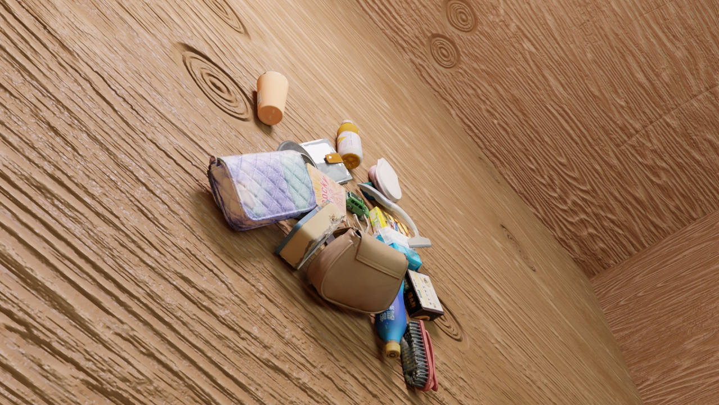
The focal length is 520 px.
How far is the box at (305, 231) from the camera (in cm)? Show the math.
Edges: (336, 206), (284, 260)
True size ≈ 14.4 cm
Apparent size = √((336 - 284)² + (260 - 206)²) = 75 px
Depth = focal length · true size / apparent size = 520 · 14.4 / 75 = 99.8 cm
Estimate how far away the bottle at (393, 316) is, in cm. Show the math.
Edges: (402, 281), (391, 358)
True size ≈ 16.2 cm
Apparent size = √((402 - 391)² + (358 - 281)²) = 78 px
Depth = focal length · true size / apparent size = 520 · 16.2 / 78 = 108.0 cm
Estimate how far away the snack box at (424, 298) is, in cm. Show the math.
Edges: (408, 269), (431, 320)
True size ≈ 13.7 cm
Apparent size = √((431 - 408)² + (320 - 269)²) = 56 px
Depth = focal length · true size / apparent size = 520 · 13.7 / 56 = 127.2 cm
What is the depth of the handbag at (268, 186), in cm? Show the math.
Edges: (211, 190), (314, 190)
True size ≈ 18.9 cm
Apparent size = 314 - 211 = 103 px
Depth = focal length · true size / apparent size = 520 · 18.9 / 103 = 95.4 cm
